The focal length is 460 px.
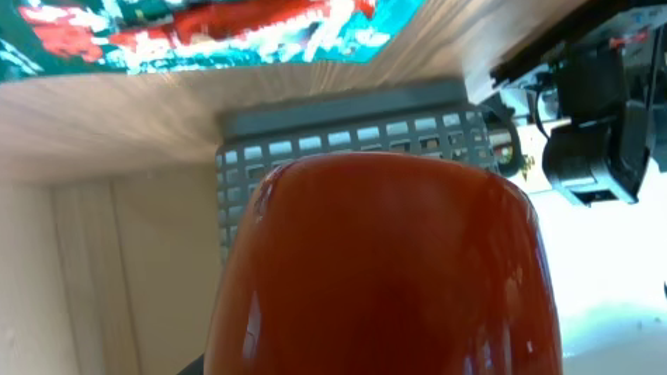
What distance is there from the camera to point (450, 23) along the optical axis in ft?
1.261

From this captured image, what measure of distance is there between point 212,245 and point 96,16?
2.350 ft

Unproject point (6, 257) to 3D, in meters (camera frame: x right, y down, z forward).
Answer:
(-0.514, 0.112, 0.750)

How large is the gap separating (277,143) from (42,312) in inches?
22.71

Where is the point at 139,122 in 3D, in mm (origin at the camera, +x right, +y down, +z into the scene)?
(-219, -73, 538)

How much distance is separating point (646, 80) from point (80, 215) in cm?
94.3

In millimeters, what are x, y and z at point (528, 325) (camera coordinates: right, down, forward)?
(30, 21, 66)

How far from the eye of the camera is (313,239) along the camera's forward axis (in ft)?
0.224

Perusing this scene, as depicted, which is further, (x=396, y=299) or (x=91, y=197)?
(x=91, y=197)

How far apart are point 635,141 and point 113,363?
3.159 ft

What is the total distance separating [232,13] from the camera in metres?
0.264

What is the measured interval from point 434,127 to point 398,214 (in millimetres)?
512

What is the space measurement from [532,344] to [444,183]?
0.028 metres

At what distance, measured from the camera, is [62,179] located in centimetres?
82.8

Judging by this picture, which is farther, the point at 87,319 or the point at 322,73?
the point at 87,319

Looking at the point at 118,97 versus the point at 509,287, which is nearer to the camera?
the point at 509,287

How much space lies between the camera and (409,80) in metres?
0.540

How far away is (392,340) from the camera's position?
0.202 ft

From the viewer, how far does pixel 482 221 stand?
70 mm

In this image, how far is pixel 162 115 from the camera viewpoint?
526 mm

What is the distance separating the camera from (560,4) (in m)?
0.379

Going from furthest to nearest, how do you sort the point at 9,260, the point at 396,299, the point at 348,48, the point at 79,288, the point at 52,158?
the point at 79,288
the point at 9,260
the point at 52,158
the point at 348,48
the point at 396,299

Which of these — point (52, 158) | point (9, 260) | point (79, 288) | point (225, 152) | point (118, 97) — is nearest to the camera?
point (118, 97)
